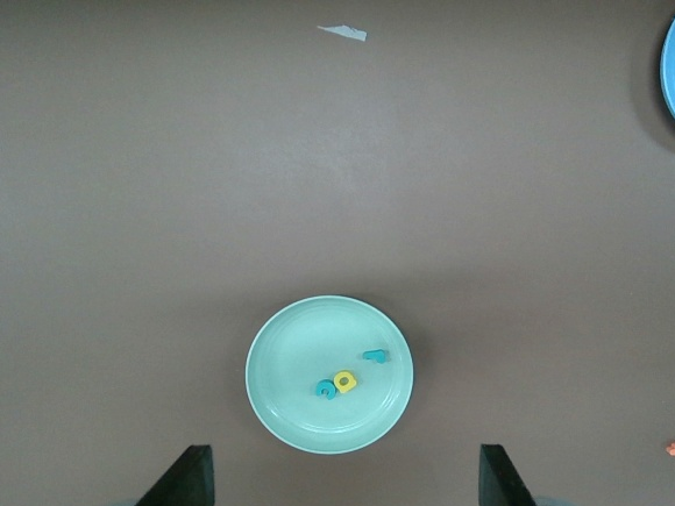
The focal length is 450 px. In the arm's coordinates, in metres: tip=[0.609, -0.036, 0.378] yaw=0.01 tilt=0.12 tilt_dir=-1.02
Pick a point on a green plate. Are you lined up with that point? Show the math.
Green plate: pixel (292, 350)
Going straight down, the gripper lands at: (348, 276)
Offset right in the picture ≈ -0.070 m
Offset up in the picture ≈ -0.088 m
Picture right, in the arm's axes = (cos(yaw), sin(yaw)) = (cos(0.01), sin(0.01)) = (1.000, 0.010)
Picture up, in the arm's axes = (-sin(yaw), cos(yaw)) = (-0.010, 1.000)
Move = offset right × picture right + offset up × picture up = -0.070 × (1.000, 0.010) + (-0.088) × (-0.010, 1.000) = (-0.069, -0.089) m
Goal = tip + move = (0.609, -0.036) + (-0.069, -0.089) = (0.540, -0.125) m
Distance to move = √((-0.069)² + (-0.089)²) = 0.113 m
Lined up (within 0.02 m)? 0.113 ≥ 0.02, so no
